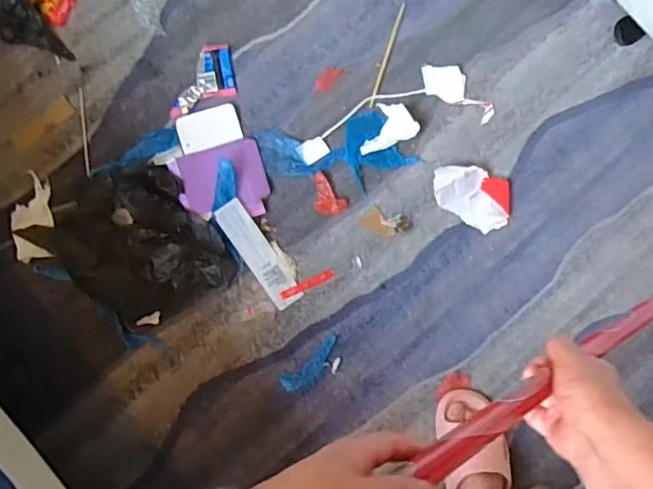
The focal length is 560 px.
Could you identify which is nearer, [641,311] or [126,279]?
[641,311]

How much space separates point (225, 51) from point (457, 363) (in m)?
0.644

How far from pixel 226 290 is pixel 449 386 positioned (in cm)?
39.3

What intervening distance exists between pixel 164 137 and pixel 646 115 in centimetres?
81.0

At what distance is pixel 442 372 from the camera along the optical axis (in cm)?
90.1

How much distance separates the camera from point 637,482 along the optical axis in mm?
343

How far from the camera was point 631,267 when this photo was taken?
92.2 centimetres

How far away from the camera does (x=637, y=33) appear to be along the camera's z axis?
0.915 meters

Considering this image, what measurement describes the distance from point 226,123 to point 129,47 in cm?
21.1

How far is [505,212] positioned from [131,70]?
0.665m

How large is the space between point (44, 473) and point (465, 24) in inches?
36.48

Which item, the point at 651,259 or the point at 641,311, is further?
the point at 651,259

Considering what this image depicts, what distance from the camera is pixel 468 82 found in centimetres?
93.8

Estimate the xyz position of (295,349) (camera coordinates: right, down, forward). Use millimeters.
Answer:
(-50, 171, 899)

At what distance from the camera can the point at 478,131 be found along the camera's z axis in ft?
3.044

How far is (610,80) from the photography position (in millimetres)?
927

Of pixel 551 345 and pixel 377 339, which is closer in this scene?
pixel 551 345

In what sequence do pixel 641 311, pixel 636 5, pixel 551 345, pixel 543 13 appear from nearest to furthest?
1. pixel 551 345
2. pixel 641 311
3. pixel 636 5
4. pixel 543 13

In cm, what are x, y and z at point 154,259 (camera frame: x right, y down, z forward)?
(-27.2, 2.4, 87.8)

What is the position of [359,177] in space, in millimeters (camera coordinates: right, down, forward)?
(55, -110, 916)

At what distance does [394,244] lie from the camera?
0.913 m

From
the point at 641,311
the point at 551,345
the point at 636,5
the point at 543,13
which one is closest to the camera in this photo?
the point at 551,345

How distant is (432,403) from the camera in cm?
89.1
